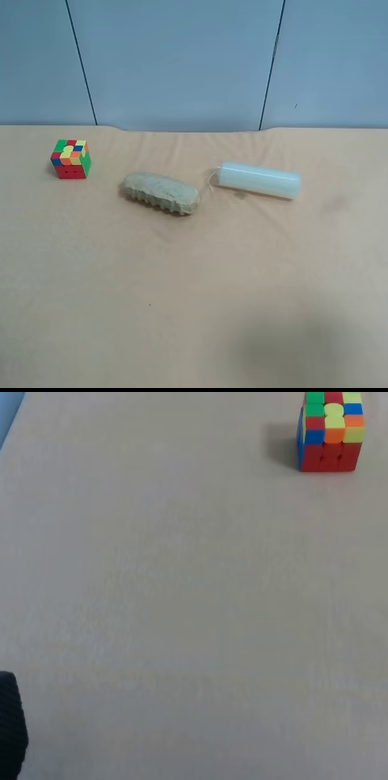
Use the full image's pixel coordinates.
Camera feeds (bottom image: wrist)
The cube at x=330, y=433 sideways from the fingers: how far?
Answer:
I'd say 11.5 centimetres to the right.
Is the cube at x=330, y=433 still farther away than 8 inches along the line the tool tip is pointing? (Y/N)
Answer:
Y.
